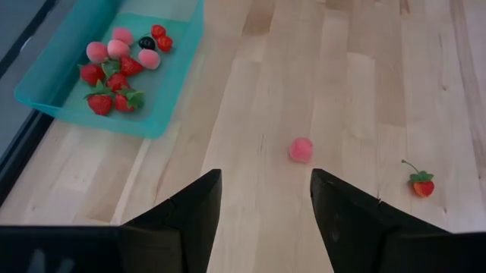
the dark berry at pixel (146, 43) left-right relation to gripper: left
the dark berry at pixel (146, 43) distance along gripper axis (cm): 33.6
